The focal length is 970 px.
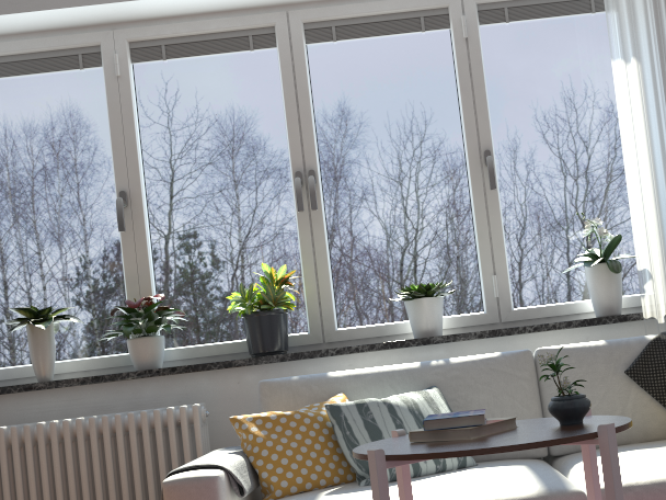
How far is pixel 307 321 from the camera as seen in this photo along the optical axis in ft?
13.7

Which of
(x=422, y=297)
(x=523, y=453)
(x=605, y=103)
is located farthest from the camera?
(x=605, y=103)

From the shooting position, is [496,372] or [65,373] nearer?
[496,372]

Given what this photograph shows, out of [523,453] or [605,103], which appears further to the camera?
[605,103]

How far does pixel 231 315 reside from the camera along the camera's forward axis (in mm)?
4238

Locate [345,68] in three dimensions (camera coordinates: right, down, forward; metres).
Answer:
(0.06, -0.79, 4.32)

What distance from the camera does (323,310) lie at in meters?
4.17

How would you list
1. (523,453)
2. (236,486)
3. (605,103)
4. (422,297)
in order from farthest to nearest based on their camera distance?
(605,103), (422,297), (523,453), (236,486)

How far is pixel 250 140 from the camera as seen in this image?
14.2 ft

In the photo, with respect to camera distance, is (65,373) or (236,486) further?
(65,373)

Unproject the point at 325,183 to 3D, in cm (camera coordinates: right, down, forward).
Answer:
(-3, -29, 427)

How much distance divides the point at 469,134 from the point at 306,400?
4.64 feet

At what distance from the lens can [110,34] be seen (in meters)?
4.37

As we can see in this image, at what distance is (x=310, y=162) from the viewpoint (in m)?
4.24

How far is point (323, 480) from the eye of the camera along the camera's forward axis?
318 cm

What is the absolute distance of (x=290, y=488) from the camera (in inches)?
123

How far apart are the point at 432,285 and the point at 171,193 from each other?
1.22m

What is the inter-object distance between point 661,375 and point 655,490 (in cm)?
83

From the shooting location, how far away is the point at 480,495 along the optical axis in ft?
9.07

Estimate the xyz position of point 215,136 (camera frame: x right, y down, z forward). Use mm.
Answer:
(-507, -490, 4330)

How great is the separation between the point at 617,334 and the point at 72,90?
256 cm

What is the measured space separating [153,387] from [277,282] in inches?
25.7

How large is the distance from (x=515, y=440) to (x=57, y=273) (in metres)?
2.89
